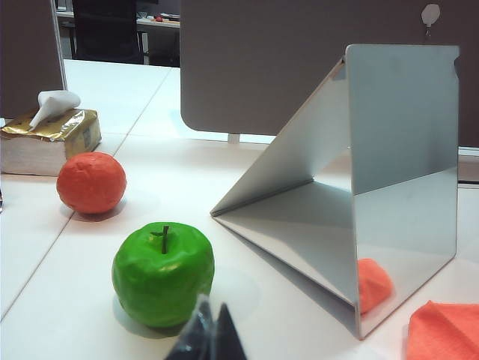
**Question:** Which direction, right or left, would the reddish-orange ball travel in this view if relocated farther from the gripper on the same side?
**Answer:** left

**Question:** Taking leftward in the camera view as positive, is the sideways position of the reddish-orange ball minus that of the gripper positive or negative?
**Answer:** positive

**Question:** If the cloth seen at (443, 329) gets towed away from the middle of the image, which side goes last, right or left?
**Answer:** left

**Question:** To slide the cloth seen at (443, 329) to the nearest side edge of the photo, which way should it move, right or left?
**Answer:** right

